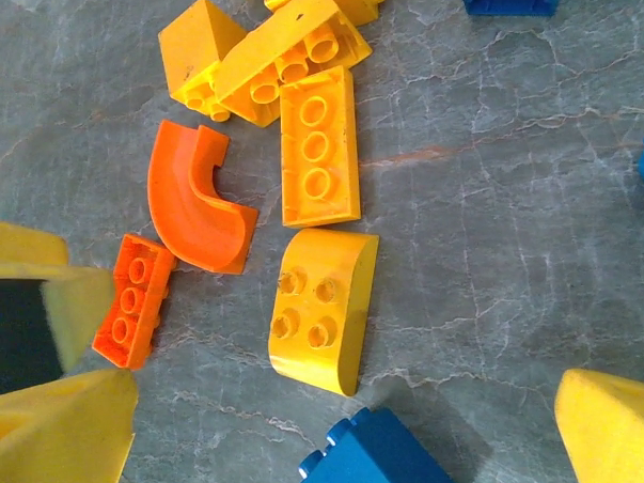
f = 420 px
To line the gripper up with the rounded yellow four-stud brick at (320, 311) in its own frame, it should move 1 cm to the left and 2 cm down.
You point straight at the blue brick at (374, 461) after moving 1 cm to the right and 5 cm down.
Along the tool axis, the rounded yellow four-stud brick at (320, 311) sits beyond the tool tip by 6 cm.
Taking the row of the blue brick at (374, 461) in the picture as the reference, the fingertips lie above it.
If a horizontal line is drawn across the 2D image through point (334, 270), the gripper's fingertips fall below it.
